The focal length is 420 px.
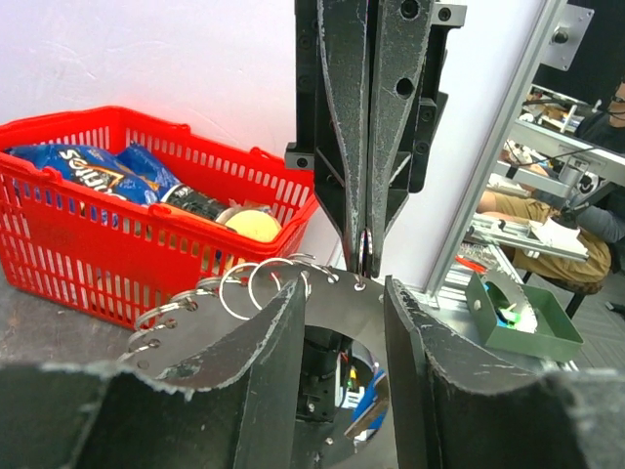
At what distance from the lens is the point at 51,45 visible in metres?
0.79

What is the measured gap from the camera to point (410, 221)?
0.88m

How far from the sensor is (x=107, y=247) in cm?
58.5

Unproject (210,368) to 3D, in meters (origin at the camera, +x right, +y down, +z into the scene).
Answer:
(-0.018, 0.024, 0.077)

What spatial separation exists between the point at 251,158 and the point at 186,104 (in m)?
0.17

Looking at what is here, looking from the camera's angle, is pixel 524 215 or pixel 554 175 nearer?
pixel 554 175

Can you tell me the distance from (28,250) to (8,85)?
383mm

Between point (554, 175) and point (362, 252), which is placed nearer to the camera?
point (362, 252)

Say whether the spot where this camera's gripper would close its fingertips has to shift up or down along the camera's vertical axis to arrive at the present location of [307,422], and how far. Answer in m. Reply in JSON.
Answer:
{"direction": "down", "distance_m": 0.242}

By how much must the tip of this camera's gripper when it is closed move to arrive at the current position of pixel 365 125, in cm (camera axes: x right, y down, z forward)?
(1.1, -6.6, 3.1)

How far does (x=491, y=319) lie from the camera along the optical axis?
32.10 inches

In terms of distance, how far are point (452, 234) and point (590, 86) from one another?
0.41 meters

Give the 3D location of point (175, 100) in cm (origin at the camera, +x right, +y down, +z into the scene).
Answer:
(-25.5, -25.2, 81.4)

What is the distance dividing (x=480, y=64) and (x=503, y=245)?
777 mm

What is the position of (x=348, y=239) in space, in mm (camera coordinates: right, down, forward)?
(15, 2, 171)

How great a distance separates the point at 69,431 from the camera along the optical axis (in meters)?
0.03

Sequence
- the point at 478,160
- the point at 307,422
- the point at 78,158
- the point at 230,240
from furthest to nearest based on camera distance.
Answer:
the point at 478,160 > the point at 78,158 > the point at 307,422 > the point at 230,240

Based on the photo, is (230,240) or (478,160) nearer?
(230,240)

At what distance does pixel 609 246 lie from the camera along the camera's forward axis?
55.44 inches

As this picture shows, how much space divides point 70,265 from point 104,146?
0.949ft

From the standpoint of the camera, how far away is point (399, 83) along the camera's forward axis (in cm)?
18.3

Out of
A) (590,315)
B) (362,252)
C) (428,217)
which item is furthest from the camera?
(590,315)

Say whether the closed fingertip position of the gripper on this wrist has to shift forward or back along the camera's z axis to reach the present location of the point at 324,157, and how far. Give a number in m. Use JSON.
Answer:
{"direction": "forward", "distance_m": 0.066}

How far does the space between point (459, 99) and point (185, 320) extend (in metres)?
0.73

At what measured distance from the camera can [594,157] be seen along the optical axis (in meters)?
0.83

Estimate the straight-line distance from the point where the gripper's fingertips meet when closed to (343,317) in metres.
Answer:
0.03

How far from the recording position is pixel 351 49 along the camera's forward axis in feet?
0.59
